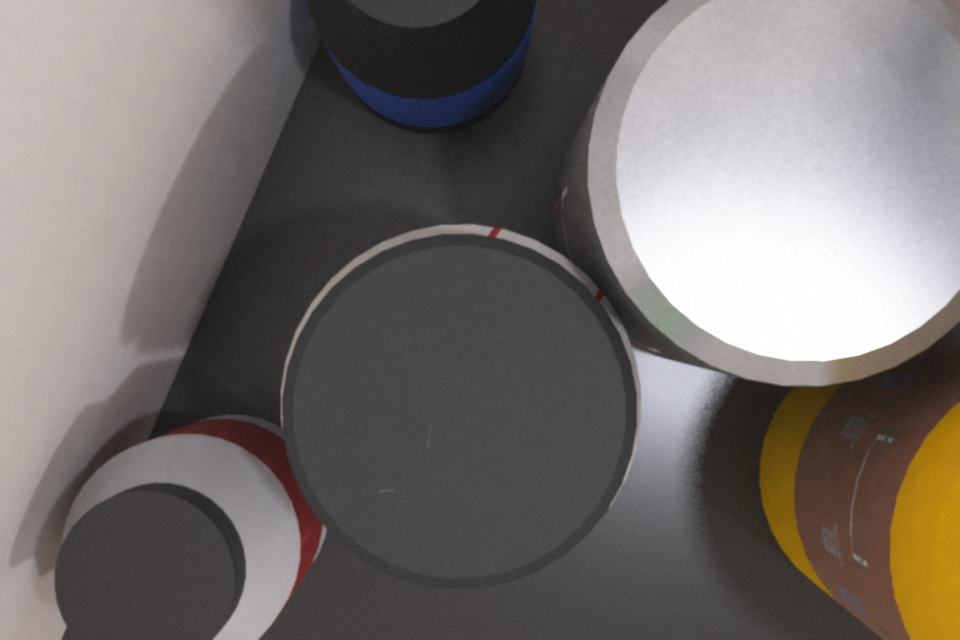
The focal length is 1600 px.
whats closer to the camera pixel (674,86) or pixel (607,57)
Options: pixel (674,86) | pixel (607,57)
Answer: pixel (674,86)
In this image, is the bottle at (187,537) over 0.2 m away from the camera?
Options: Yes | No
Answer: Yes
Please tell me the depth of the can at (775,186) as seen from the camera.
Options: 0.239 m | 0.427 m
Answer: 0.239 m
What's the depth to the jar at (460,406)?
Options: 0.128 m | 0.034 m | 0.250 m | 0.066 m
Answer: 0.250 m
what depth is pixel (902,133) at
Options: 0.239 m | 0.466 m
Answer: 0.239 m
